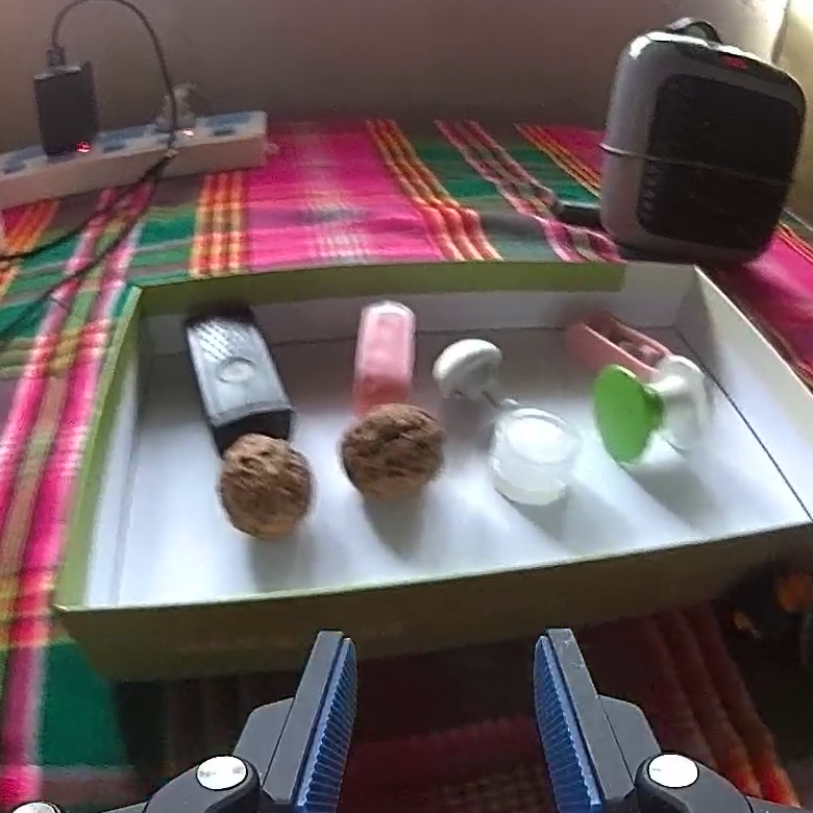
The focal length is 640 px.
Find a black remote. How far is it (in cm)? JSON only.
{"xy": [244, 400], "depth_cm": 19.2}
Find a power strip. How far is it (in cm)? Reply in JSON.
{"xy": [221, 141], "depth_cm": 37.7}
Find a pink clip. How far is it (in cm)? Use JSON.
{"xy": [597, 343], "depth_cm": 24.4}
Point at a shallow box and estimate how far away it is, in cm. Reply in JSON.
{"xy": [140, 485], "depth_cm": 19.2}
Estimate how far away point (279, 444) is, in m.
0.180
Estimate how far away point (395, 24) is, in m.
0.479
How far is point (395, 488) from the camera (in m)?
0.186
